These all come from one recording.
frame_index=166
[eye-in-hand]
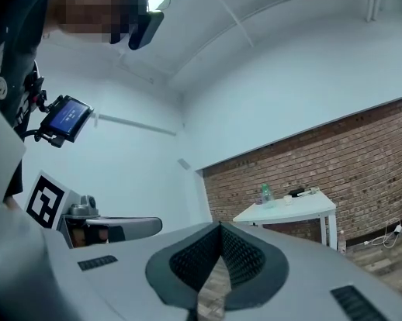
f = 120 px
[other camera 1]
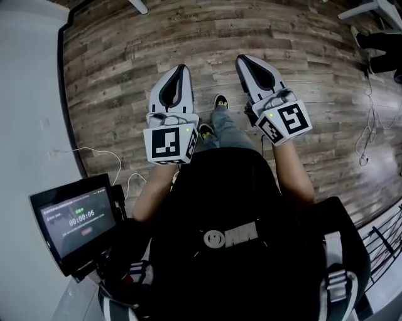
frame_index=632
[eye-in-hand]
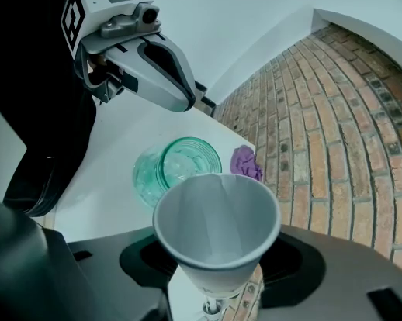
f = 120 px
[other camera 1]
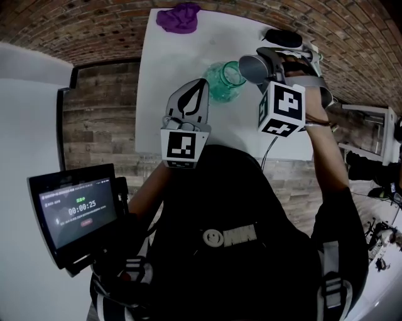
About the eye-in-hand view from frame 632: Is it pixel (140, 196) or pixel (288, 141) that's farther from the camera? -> pixel (288, 141)
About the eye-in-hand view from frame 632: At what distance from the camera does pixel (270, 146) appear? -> 44.8 cm
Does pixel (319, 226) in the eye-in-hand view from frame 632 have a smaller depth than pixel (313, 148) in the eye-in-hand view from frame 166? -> yep
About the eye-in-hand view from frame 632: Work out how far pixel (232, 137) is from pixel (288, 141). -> 22.6 cm
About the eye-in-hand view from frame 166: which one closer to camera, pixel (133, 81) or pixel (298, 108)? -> pixel (298, 108)
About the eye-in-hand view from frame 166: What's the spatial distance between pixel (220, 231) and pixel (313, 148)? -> 148.0 cm
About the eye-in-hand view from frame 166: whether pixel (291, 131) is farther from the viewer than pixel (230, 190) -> nope
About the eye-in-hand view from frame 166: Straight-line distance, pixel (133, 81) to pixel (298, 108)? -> 248.0 cm
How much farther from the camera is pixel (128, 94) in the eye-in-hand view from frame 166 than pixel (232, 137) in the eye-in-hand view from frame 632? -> 114.7 cm
